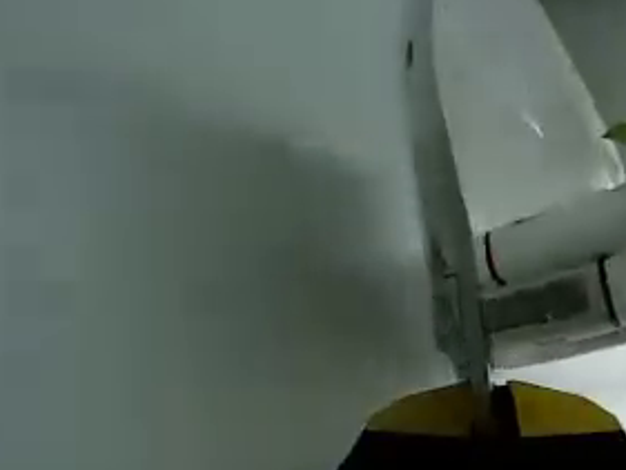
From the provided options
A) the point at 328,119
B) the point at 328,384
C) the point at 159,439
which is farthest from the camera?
the point at 328,119

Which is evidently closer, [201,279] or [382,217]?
[201,279]

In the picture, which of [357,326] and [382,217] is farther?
[382,217]

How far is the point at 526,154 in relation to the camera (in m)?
0.440

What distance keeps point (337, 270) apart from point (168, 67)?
9.8 cm

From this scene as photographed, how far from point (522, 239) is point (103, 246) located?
6.30 inches

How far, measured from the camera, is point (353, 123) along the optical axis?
219 millimetres

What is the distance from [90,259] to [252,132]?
0.080m

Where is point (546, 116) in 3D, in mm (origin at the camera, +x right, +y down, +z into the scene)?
(318, -162, 575)

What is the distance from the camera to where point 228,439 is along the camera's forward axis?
12.9cm

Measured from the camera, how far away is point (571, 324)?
0.552ft

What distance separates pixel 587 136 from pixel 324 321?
0.898 meters

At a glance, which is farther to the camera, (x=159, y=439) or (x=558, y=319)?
(x=558, y=319)

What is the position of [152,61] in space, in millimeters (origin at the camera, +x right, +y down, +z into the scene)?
(-56, -52, 142)

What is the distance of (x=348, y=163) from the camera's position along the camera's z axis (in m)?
0.209

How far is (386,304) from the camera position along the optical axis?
0.664 feet

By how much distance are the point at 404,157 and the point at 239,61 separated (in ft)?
0.372

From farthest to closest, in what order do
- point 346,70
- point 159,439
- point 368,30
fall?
point 368,30
point 346,70
point 159,439

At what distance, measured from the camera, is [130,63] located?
13.5cm

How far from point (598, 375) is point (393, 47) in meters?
0.409

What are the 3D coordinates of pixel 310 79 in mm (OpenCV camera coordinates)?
(-3, -68, 203)

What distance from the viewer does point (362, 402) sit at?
0.174 metres

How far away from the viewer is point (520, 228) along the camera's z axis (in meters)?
0.188
